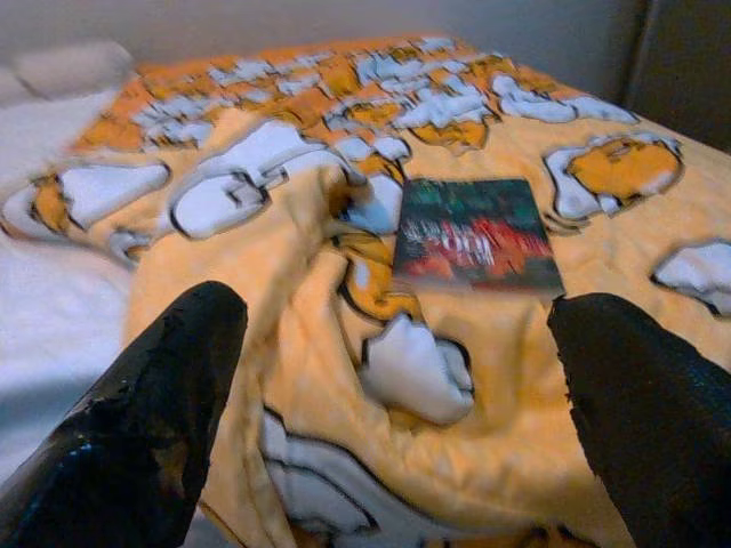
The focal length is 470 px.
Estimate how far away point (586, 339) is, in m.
0.090
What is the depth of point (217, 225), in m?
0.372
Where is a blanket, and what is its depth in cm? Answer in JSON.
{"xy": [394, 417], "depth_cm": 29.1}
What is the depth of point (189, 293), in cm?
9.4
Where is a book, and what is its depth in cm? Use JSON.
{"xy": [468, 234], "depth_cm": 40.9}
